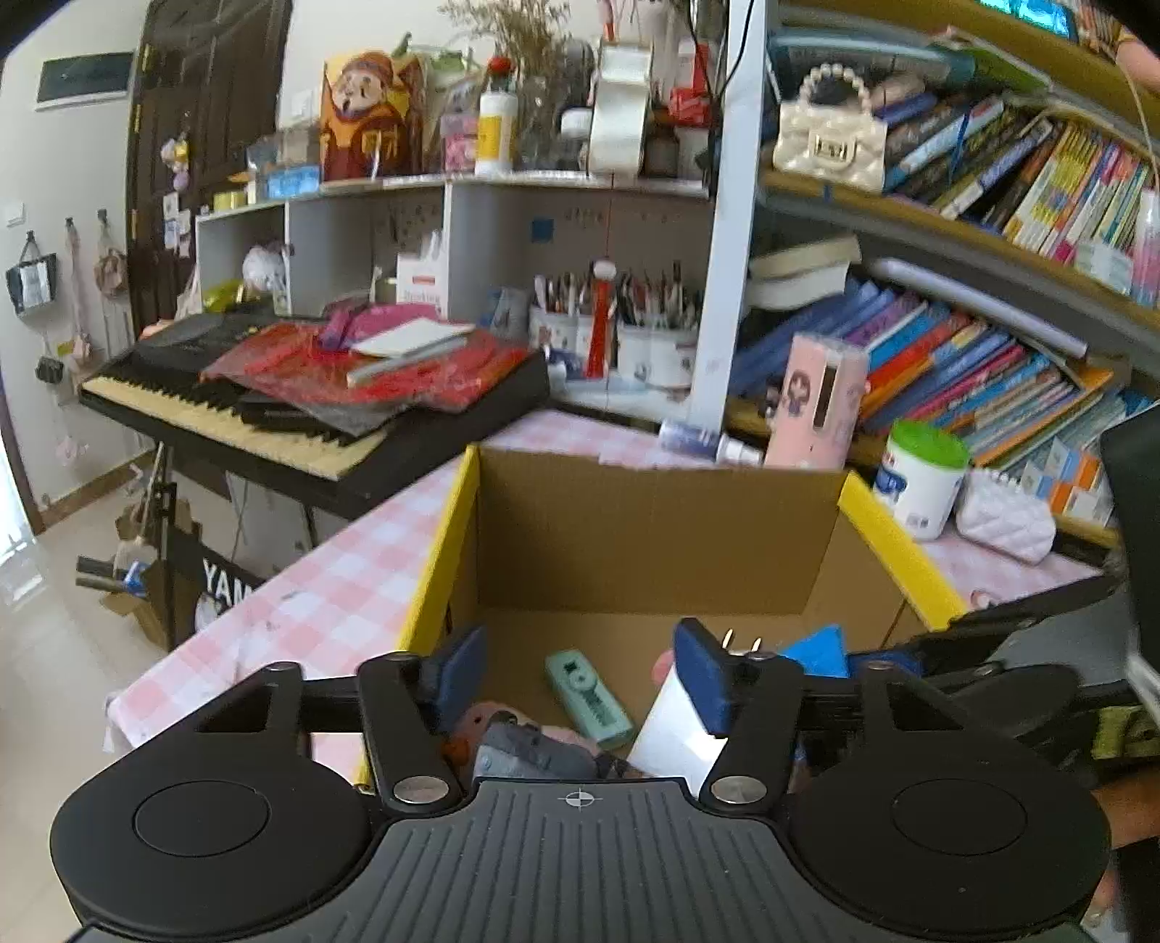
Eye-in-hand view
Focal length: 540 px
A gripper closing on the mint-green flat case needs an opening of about 2.6cm.
